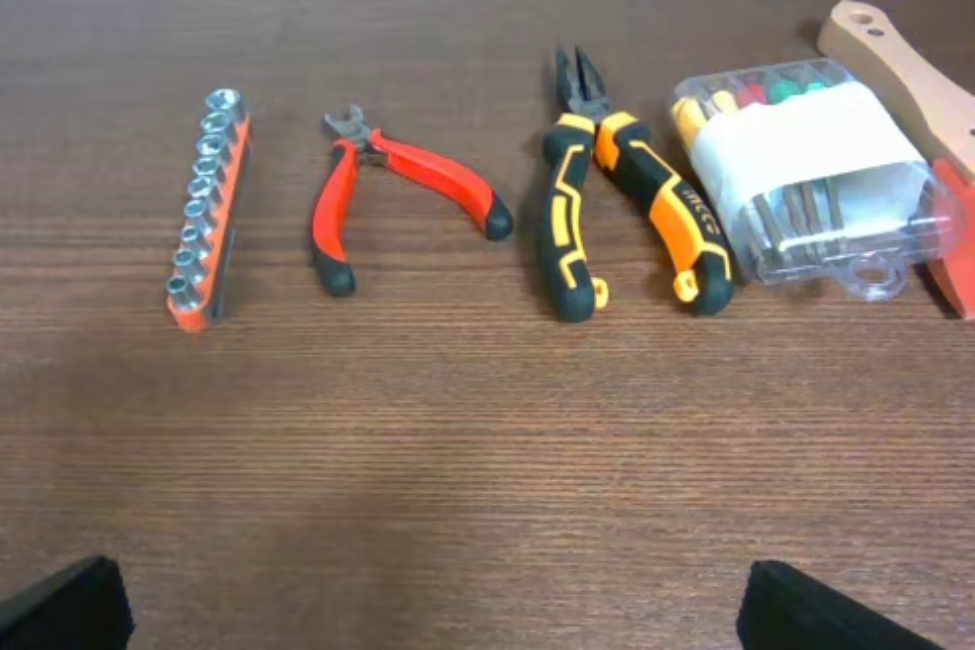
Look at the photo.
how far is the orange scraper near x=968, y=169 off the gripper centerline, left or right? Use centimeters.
right 20.9

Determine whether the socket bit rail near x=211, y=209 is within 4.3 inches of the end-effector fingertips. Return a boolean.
False

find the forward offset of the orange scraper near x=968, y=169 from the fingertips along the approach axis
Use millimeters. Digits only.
184

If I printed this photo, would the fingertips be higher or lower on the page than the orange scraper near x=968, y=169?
Lower

